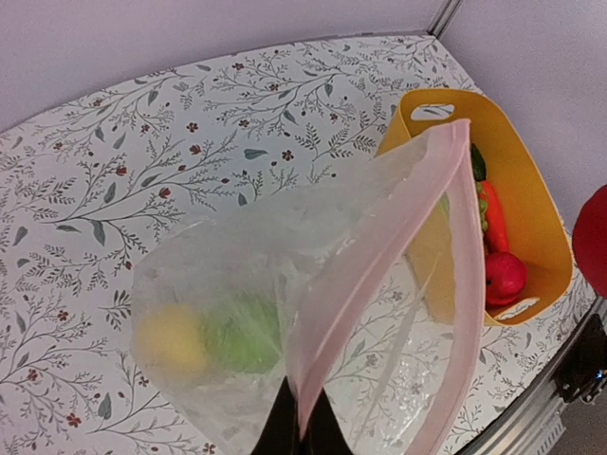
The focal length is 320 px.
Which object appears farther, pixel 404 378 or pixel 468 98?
pixel 468 98

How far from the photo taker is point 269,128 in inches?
17.68

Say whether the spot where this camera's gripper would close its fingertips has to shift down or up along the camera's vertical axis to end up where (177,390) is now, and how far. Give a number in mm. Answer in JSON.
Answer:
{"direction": "down", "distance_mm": 130}

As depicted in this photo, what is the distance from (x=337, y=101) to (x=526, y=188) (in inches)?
12.75

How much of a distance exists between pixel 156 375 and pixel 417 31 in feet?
2.809

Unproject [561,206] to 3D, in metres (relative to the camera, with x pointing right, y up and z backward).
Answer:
(0.578, 0.038, -0.557)

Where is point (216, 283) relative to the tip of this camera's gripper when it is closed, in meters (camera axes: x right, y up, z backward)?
(-0.094, -0.016, -0.255)

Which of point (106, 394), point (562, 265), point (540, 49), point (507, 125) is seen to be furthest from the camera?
point (540, 49)

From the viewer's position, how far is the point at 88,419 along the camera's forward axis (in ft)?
0.875

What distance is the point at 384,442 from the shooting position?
31.2cm

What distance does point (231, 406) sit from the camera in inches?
12.06

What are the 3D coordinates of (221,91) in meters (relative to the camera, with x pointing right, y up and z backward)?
(-0.121, 0.203, -0.459)

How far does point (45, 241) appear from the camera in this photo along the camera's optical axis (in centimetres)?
32.9

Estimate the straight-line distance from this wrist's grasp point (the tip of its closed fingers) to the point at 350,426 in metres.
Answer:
0.292

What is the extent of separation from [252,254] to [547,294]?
1.262 feet

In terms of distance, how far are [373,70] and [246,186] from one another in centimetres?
33.9

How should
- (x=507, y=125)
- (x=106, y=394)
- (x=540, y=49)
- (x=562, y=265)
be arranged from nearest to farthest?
(x=106, y=394) → (x=562, y=265) → (x=507, y=125) → (x=540, y=49)

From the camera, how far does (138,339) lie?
0.315 meters

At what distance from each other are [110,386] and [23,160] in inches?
13.89

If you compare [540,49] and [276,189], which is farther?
[540,49]

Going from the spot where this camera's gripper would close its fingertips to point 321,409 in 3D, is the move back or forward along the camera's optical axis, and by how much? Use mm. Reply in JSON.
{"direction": "back", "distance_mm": 22}

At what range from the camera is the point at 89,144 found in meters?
0.388

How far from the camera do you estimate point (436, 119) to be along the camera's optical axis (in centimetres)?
44.3

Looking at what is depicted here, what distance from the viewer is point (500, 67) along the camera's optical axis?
580mm

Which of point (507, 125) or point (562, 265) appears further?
point (507, 125)

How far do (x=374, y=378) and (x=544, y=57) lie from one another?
2.225 feet

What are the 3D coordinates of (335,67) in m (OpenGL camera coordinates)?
(0.062, 0.275, -0.525)
